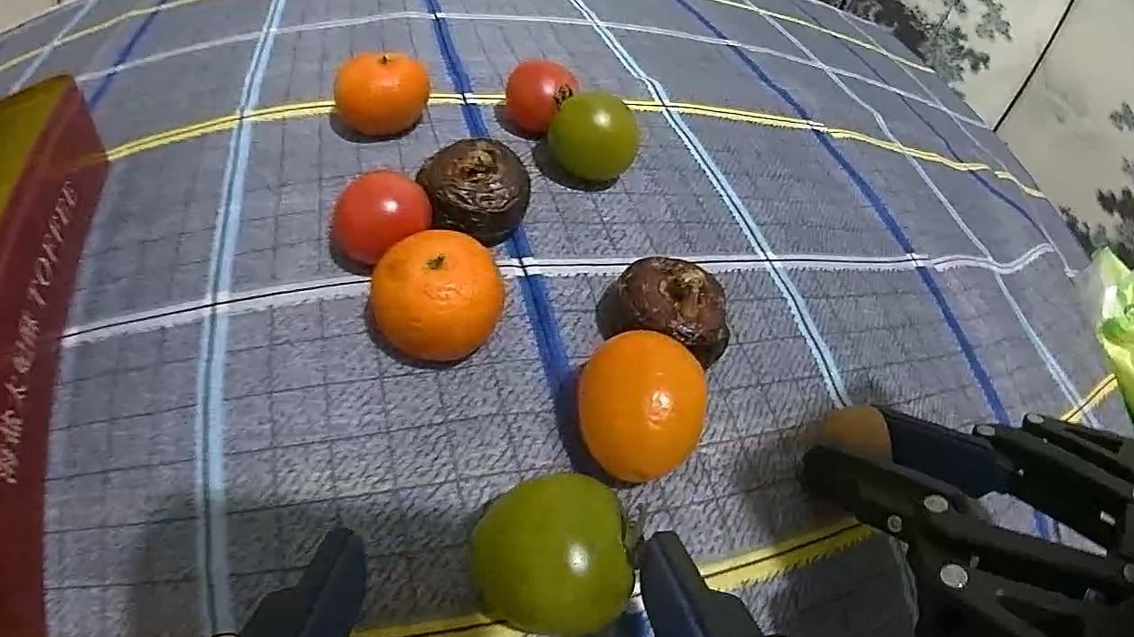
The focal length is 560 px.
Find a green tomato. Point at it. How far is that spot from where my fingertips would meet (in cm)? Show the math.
Where the fingertips would meet: pixel (499, 538), depth ≈ 13.1 cm
Green tomato: pixel (552, 554), depth ≈ 10.5 cm
Ahead = object depth − fingertip depth = 10.5 − 13.1 = -2.6 cm
Right of the fingertips ≈ 1.0 cm
Down from the fingertips ≈ -0.3 cm
Distance = √(ahead² + right² + down²) = √((-2.6)² + 1.0² + (-0.3)²) = 2.8 cm
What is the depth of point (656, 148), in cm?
22.7
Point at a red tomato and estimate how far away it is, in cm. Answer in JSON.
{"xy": [378, 216], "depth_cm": 15.3}
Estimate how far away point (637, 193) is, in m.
0.208
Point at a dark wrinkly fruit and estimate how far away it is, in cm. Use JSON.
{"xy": [669, 306], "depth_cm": 15.2}
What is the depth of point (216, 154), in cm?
19.7
